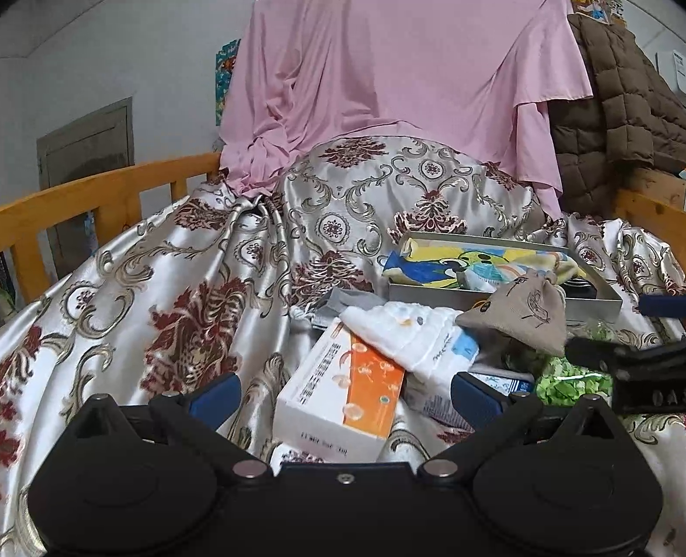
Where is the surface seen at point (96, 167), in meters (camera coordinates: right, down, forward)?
(-1.277, -0.597, 1.260)

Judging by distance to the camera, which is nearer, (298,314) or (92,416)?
(92,416)

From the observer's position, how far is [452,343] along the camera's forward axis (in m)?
0.265

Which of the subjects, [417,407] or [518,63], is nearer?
[417,407]

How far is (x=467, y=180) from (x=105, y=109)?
1665 mm

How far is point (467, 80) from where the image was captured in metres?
0.921

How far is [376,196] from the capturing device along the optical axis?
65.0 cm

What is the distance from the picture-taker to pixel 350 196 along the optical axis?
64.7 centimetres

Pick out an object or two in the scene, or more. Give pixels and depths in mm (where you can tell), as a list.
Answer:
- rail [650,214]
- brown quilted coat [620,113]
- beige drawstring pouch [520,309]: 251 mm
- white cloth [412,336]: 267 mm
- pink sheet [385,83]: 944 mm

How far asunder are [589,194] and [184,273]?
905 mm

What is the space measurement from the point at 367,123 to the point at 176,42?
0.982 m

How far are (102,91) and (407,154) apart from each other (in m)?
1.561

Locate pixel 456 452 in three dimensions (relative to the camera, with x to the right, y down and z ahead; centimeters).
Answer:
(2.6, 3.9, 6.2)

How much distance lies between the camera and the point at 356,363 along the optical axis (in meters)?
0.247

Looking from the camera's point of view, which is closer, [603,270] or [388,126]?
[603,270]

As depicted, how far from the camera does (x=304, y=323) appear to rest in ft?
1.024

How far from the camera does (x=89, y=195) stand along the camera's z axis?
0.396 meters

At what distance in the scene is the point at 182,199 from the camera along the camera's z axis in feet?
2.073
